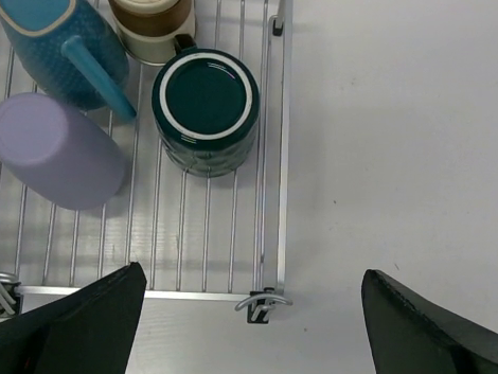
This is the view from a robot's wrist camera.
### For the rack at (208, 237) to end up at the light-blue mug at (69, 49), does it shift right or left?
left

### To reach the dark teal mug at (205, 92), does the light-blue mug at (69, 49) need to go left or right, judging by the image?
right

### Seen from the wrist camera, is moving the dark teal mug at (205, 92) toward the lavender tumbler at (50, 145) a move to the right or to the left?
left

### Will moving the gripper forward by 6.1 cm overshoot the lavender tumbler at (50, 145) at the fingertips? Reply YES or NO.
NO

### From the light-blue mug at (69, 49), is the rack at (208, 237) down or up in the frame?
down

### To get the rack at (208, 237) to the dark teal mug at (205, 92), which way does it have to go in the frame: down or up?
up

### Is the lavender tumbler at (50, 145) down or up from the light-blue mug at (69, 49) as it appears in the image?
down

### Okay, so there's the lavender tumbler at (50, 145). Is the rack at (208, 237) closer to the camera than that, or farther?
farther

